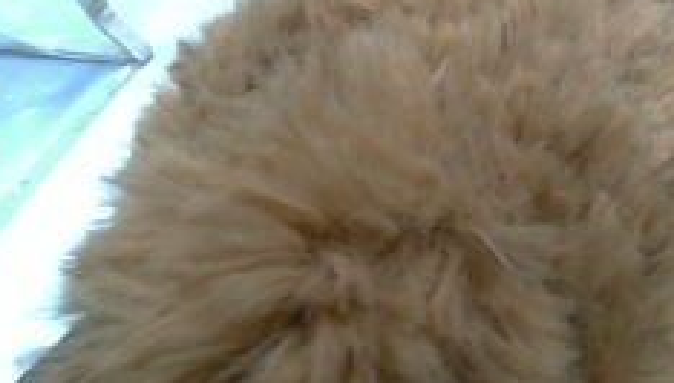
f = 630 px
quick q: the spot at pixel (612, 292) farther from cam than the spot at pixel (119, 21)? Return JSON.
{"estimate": false}
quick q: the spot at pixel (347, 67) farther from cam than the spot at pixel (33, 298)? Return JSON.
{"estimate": false}
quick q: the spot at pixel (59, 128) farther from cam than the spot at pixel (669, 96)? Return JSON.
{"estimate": true}
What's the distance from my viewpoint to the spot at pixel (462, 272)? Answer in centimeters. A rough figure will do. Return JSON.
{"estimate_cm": 6}
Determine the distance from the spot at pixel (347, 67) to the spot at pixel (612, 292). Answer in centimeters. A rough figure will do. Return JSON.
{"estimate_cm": 4}
